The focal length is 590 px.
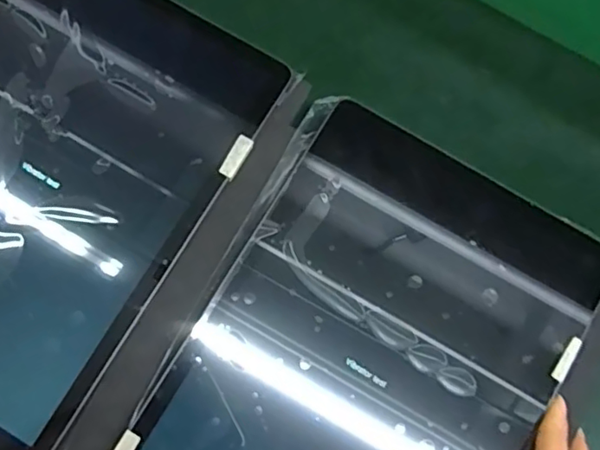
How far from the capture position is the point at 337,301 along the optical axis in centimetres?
30.2

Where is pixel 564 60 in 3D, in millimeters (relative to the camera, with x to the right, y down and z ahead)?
(157, -99, 400)

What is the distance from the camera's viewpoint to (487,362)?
1.005 feet

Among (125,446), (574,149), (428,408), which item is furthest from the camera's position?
(574,149)

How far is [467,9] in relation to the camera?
40.2 centimetres

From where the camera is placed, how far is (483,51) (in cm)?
39.2

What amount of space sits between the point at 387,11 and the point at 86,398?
0.290 meters

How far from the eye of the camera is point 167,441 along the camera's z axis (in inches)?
10.64

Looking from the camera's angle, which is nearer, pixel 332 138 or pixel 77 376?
pixel 77 376

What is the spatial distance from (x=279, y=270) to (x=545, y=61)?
8.73 inches

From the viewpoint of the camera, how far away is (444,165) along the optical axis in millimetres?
325

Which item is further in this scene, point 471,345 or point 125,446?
point 471,345

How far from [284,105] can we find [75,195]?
0.122 meters

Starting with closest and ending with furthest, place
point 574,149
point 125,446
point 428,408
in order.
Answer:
point 125,446, point 428,408, point 574,149

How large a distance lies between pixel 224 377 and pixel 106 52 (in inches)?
7.32

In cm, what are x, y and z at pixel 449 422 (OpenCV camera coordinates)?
(7.0, 9.5, 29.5)

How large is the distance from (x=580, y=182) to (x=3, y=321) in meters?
0.331

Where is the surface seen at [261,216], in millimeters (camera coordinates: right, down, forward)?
(-21, -4, 307)

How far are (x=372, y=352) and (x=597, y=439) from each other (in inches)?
5.47

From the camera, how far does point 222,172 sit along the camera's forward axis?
0.307 metres

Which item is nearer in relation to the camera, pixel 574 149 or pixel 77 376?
pixel 77 376

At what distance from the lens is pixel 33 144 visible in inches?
11.54

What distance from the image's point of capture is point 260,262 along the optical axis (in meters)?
0.298
